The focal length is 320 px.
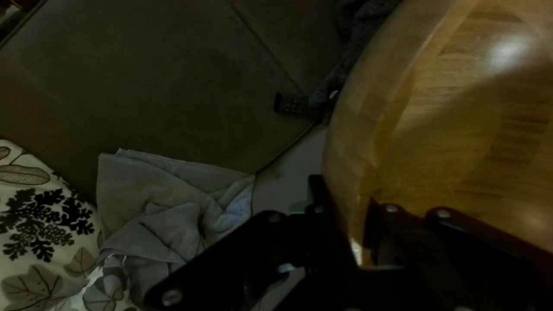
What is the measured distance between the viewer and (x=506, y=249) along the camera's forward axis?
0.332 feet

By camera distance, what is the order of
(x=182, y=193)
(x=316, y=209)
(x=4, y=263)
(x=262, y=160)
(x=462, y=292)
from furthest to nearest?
(x=262, y=160) > (x=182, y=193) > (x=4, y=263) > (x=316, y=209) > (x=462, y=292)

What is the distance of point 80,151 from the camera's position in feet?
2.238

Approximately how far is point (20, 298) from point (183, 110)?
462mm

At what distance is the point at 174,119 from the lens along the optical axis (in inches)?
28.07

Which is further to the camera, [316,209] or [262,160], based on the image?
[262,160]

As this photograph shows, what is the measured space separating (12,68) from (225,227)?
0.540 m

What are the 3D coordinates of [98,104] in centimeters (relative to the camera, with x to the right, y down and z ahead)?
(-37.5, -11.1, 65.9)

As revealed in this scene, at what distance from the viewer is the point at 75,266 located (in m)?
0.642

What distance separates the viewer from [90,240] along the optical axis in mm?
675

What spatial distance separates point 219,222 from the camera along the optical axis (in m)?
0.785

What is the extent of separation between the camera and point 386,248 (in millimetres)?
115

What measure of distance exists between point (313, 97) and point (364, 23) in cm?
18.9

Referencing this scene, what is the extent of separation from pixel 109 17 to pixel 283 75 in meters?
0.368

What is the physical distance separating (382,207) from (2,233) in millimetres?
711

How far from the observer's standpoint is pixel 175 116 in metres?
0.710

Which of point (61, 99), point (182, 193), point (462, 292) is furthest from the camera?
point (182, 193)

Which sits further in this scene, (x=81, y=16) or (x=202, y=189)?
(x=202, y=189)

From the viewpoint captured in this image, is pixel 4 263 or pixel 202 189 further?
pixel 202 189

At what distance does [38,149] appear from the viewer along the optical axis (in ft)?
2.160

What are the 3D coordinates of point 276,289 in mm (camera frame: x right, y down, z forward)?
(-4, 285, 683)

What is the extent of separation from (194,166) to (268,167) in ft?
0.674

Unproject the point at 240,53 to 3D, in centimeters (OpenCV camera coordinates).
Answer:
(-8.2, -22.7, 69.3)
